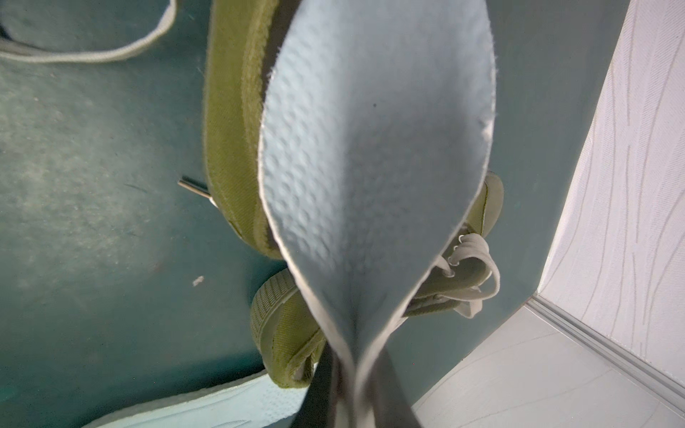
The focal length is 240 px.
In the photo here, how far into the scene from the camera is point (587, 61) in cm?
32.7

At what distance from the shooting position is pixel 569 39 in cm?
28.6

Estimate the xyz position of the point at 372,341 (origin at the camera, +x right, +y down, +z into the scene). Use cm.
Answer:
(0.9, 4.1, 8.2)

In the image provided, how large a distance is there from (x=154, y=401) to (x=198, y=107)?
20.4 cm

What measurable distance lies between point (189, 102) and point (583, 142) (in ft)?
1.886

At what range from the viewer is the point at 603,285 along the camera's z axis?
0.473 m

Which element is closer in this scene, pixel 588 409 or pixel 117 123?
pixel 117 123

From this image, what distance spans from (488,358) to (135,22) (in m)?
0.713

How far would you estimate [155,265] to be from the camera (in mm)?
149

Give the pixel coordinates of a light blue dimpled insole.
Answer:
(370, 148)

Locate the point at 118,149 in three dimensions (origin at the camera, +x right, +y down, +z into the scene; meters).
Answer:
(-0.116, -0.029, 0.121)

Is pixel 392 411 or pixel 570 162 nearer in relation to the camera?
pixel 392 411

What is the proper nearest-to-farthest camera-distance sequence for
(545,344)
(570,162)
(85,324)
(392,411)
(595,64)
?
(392,411) → (85,324) → (595,64) → (570,162) → (545,344)

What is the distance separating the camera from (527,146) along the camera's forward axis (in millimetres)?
325

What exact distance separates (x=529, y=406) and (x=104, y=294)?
66.8cm

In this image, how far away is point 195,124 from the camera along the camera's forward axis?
133 mm

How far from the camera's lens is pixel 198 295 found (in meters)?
0.169

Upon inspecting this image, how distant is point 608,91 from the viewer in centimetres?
38.2
